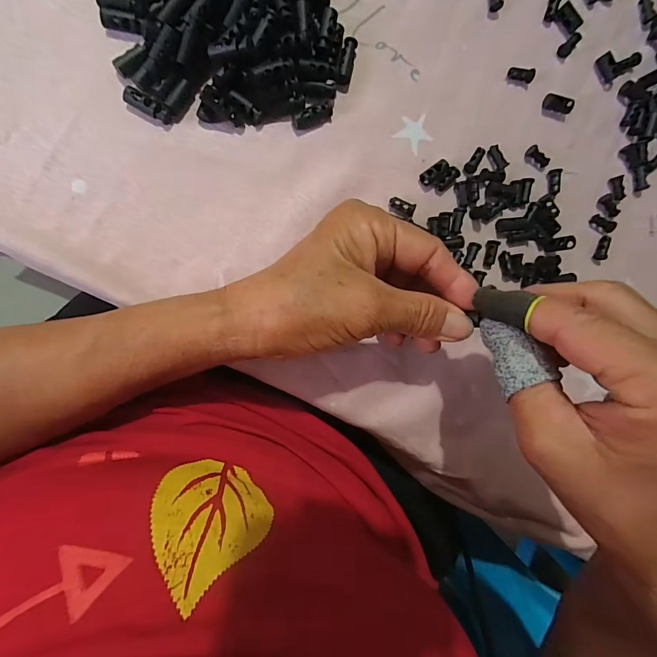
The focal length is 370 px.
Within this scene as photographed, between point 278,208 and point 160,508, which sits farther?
point 278,208

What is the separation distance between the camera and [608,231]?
0.262 meters

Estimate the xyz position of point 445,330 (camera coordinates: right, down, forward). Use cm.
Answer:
(6.0, 0.1, 18.8)

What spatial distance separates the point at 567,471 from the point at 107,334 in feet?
0.684

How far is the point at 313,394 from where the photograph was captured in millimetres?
237

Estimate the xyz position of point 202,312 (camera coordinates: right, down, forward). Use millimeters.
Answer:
(-58, -7, 170)

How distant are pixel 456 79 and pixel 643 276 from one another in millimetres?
195

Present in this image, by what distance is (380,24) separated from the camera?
229 millimetres

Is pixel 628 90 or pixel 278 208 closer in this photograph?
pixel 278 208

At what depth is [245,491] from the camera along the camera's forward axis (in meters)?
0.171

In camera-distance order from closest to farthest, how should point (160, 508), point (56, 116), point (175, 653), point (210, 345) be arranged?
point (175, 653) → point (160, 508) → point (210, 345) → point (56, 116)

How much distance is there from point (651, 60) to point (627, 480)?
29.9 centimetres

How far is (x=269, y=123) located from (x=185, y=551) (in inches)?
8.80

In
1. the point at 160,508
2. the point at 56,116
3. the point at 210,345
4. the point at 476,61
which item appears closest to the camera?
the point at 160,508

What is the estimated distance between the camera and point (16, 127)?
7.79 inches

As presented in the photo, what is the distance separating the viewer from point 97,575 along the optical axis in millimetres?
121

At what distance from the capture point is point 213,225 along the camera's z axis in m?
0.220

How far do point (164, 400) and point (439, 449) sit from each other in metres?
0.182

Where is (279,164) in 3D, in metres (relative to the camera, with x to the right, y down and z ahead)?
(-0.030, -0.100, 0.223)

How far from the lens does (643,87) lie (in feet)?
0.842

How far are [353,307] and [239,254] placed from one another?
0.094 m

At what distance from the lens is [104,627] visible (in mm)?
115

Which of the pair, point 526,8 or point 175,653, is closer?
point 175,653
